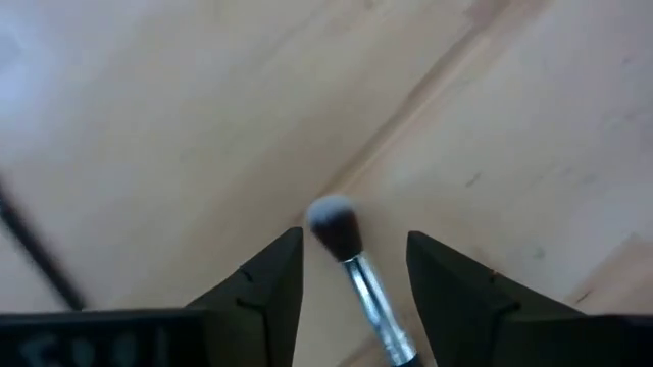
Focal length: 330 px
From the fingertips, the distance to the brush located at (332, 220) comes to 2.5 centimeters.
